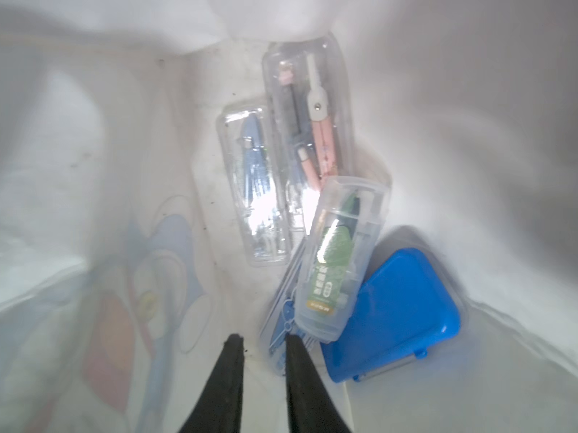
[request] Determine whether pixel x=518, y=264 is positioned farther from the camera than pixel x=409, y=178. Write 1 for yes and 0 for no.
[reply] 0
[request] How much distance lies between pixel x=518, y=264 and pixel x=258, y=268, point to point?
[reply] 188 millimetres.
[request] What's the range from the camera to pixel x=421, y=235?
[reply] 178 millimetres.
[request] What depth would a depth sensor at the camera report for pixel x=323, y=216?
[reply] 191 millimetres.
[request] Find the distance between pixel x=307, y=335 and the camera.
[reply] 228 millimetres.
